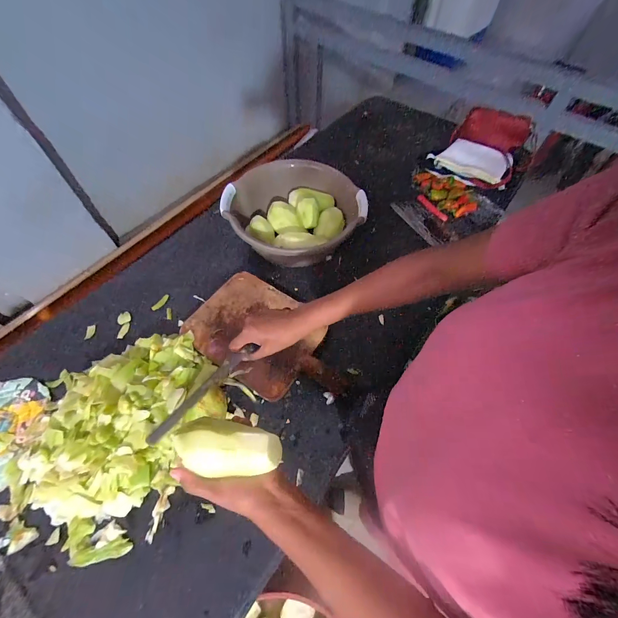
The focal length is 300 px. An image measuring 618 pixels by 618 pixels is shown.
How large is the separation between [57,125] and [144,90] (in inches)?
15.34

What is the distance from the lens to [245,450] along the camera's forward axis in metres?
0.36

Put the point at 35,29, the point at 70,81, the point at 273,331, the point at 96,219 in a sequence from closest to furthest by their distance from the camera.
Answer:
the point at 273,331 → the point at 35,29 → the point at 70,81 → the point at 96,219

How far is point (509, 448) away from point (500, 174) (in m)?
1.13

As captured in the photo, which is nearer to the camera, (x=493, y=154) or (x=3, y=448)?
(x=3, y=448)

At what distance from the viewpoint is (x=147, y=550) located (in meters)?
0.51

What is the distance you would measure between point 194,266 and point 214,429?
60.6 cm

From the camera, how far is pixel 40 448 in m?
0.55

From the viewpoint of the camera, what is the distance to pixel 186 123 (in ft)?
3.29

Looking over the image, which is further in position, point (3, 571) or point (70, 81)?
point (70, 81)

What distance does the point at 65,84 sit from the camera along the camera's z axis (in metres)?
0.86

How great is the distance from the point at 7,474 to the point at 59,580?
0.720 feet

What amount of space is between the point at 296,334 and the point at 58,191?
4.170 feet

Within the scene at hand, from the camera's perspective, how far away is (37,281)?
50.67 inches

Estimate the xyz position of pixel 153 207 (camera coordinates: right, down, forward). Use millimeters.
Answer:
(-733, -481, 1392)

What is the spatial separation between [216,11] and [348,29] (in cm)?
22.5

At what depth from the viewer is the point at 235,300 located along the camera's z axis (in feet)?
2.44

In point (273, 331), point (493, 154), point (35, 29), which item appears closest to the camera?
point (273, 331)

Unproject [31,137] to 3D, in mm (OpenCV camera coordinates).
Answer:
(-911, -563, 971)

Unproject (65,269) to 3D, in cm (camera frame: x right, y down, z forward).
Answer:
(-111.7, -18.3, 135.6)

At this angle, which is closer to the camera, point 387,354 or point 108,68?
point 387,354

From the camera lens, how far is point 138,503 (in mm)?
542

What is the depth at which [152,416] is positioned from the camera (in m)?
0.58
